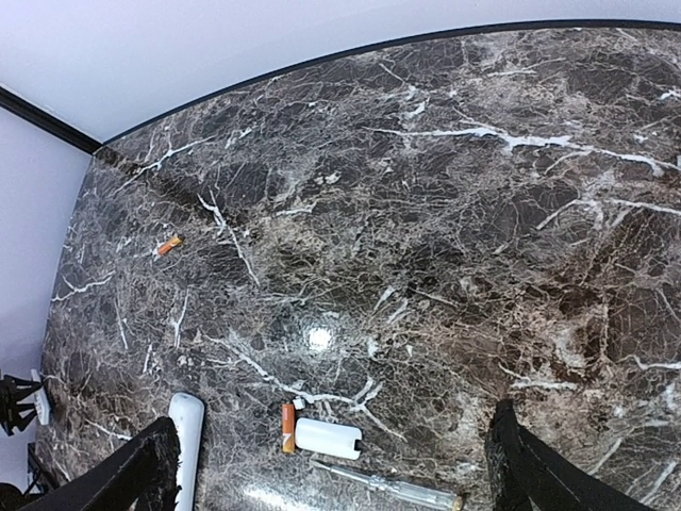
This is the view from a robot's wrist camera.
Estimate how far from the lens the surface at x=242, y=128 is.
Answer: I'd say 0.438 meters.
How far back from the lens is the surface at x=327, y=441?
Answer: 0.273 meters from the camera.
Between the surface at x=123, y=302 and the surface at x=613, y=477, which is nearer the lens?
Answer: The closer one is the surface at x=613, y=477.
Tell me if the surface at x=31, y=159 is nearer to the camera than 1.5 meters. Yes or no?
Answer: yes
